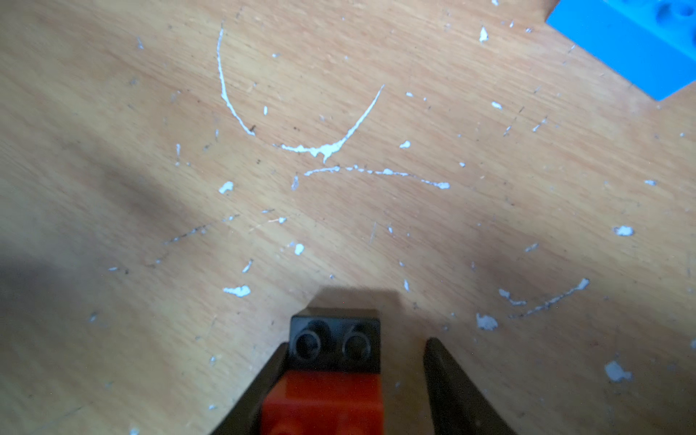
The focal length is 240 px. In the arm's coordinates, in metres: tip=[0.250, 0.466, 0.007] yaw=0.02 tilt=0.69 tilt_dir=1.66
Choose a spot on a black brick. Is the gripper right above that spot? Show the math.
Black brick: at (335, 344)
Where the gripper would land: (352, 354)
Error right in the image ≈ -0.005 m
Error up in the image ≈ 0.006 m
Image right, in the arm's axes = (cos(yaw), sin(yaw)) = (cos(0.02), sin(0.02)) = (1.000, 0.020)
Image up, in the arm's axes = (-sin(yaw), cos(yaw)) = (-0.020, 1.000)
Move = error right × image right + error up × image up = -0.005 × (1.000, 0.020) + 0.006 × (-0.020, 1.000) = (-0.005, 0.006) m
Target = tip + move = (0.250, 0.466) + (-0.005, 0.006) = (0.245, 0.472) m
Distance to move = √((-0.005)² + 0.006²) = 0.008 m
Lined up (within 0.02 m)? 0.008 < 0.02, so yes
